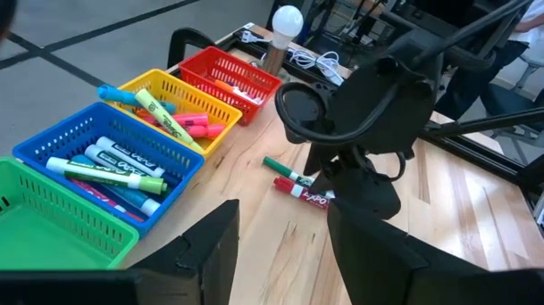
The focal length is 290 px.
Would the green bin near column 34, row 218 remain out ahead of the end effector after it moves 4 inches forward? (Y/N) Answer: Y
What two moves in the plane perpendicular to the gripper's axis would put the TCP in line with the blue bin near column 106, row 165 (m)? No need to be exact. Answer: 0.19 metres left, 0.06 metres down
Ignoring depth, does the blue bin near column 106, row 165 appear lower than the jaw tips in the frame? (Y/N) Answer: N
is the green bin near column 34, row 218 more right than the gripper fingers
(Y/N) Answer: N
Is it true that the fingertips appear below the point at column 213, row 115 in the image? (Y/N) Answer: Y
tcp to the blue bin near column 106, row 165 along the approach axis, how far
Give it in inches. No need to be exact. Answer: 9 inches
